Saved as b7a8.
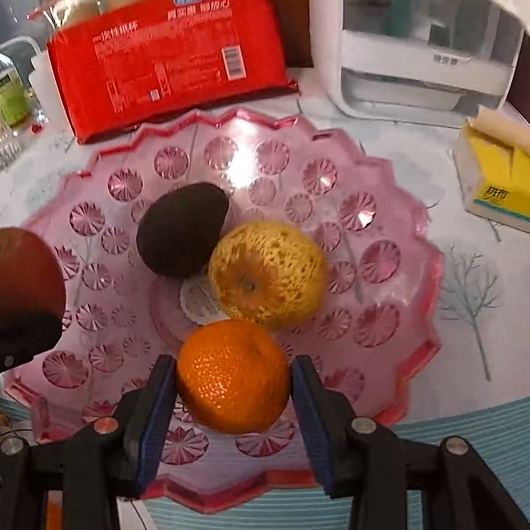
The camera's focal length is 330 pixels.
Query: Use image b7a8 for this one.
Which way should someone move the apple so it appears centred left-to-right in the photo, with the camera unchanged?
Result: right
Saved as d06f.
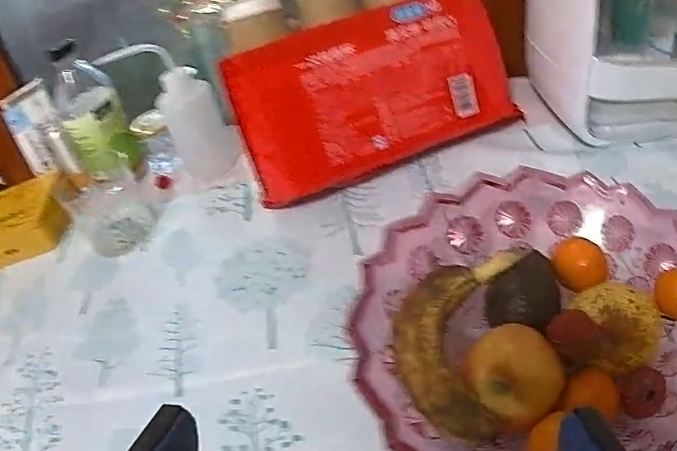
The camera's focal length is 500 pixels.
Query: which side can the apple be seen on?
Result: right
